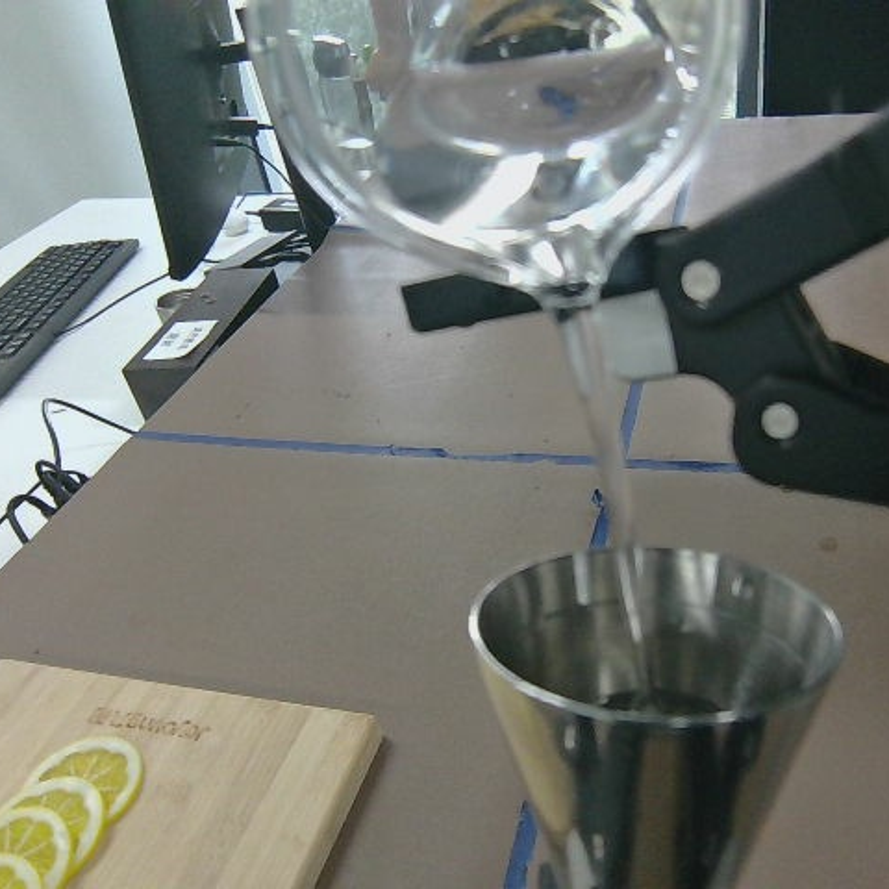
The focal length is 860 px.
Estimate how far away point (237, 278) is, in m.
1.019
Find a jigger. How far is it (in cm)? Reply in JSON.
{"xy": [652, 782], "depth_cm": 16.8}
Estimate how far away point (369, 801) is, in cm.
41.9
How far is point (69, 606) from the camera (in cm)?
54.6
